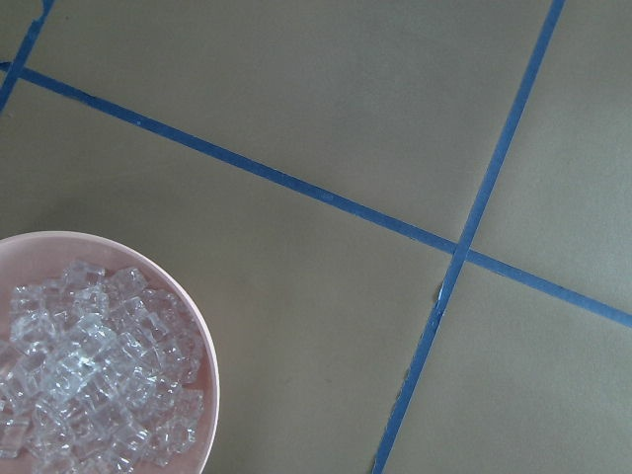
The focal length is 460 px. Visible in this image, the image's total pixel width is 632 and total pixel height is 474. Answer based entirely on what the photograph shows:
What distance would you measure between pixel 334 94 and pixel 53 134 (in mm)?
236

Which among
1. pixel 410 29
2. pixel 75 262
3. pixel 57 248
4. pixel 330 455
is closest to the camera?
pixel 57 248

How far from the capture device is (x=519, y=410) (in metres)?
0.373

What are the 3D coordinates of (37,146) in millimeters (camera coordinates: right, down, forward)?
(-232, -74, 377)

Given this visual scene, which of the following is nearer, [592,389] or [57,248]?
[57,248]

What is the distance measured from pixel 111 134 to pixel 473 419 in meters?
0.379

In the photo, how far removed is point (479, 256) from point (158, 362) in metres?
0.265

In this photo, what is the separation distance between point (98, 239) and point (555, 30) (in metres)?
0.403

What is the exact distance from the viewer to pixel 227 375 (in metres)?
0.368

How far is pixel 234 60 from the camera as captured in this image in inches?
15.21

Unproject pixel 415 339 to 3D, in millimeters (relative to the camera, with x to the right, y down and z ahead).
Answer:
(80, 85, 375)

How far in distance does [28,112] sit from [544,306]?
45.9cm

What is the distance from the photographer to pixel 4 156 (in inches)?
14.79

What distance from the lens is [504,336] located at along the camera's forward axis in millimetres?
377

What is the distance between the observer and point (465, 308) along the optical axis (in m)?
0.377

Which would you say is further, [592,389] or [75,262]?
[592,389]

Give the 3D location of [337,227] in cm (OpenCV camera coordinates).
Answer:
(1.7, -0.7, 37.9)

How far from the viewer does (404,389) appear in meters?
0.372

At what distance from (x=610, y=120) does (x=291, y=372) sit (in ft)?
1.133

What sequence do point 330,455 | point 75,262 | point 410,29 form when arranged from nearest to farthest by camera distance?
point 75,262 → point 330,455 → point 410,29

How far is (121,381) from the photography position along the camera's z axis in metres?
0.324

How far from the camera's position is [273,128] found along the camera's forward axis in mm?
383

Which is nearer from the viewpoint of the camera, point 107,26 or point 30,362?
point 30,362
